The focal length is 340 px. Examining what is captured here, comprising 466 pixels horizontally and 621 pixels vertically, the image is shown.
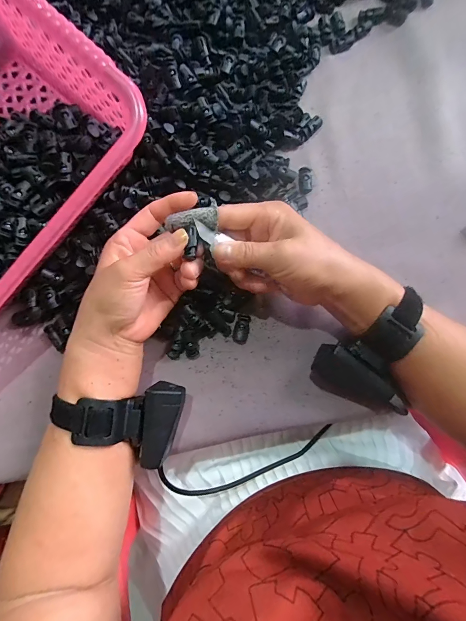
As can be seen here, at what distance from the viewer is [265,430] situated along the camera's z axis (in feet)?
1.081

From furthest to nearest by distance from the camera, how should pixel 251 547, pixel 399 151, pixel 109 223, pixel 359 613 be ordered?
pixel 399 151 → pixel 109 223 → pixel 251 547 → pixel 359 613

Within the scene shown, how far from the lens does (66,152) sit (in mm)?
311

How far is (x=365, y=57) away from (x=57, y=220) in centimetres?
40.3

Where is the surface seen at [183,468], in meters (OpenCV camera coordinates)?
(-0.059, 0.190, 0.408)

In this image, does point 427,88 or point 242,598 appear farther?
point 427,88

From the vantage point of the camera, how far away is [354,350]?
30.3cm

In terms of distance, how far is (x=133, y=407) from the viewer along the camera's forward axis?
296 mm

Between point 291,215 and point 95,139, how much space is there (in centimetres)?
19.3

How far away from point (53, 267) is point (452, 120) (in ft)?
1.517

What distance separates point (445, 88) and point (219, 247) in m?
0.349

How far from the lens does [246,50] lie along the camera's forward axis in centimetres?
35.8

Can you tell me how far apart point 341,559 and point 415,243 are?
0.302m

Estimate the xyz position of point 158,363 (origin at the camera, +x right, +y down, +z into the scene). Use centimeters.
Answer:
(-7.5, 5.3, 33.9)

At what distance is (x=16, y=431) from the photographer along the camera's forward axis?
1.076 ft

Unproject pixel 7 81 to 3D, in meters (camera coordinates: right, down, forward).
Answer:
(-0.224, -0.227, 0.337)

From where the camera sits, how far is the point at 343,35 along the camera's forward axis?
1.332 ft

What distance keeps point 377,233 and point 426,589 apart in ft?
0.991

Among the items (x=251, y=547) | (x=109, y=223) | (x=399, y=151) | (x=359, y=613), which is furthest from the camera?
(x=399, y=151)

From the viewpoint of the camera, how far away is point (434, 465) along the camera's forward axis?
15.79 inches

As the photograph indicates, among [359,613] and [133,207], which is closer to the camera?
[359,613]

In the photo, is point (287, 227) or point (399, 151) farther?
point (399, 151)

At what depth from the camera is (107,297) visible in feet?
0.861
